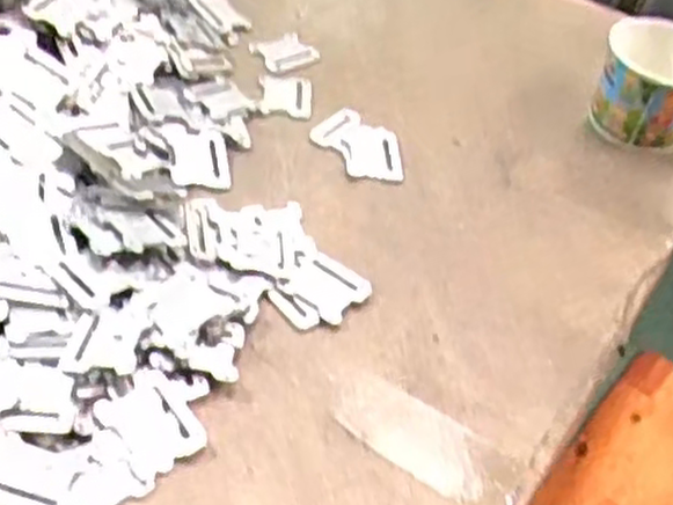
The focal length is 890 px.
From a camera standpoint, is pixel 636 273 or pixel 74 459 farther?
pixel 636 273

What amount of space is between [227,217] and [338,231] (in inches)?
3.11

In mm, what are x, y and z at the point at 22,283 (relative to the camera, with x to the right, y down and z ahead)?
(-192, 19, 539)

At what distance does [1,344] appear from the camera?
19.96 inches

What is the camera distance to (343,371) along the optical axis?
0.550 metres

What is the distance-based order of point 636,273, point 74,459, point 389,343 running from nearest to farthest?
point 74,459, point 389,343, point 636,273

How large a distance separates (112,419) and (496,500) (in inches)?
8.51

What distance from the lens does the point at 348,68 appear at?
782mm

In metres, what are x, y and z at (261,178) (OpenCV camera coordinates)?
(-0.056, -0.055, 0.664)

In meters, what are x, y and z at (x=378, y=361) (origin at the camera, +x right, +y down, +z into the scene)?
(0.026, 0.068, 0.558)

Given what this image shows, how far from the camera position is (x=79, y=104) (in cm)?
66.1

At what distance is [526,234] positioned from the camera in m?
0.650

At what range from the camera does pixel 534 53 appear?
822 mm

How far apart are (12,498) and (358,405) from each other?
0.200 meters

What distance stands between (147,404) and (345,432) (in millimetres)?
114

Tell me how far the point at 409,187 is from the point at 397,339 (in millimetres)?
149

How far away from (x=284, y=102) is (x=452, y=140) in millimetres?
140

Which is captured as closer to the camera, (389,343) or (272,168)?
(389,343)

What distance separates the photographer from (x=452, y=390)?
550 mm

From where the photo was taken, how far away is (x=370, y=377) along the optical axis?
0.549 metres

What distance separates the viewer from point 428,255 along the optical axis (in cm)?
62.2

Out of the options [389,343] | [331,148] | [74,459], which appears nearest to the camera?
[74,459]
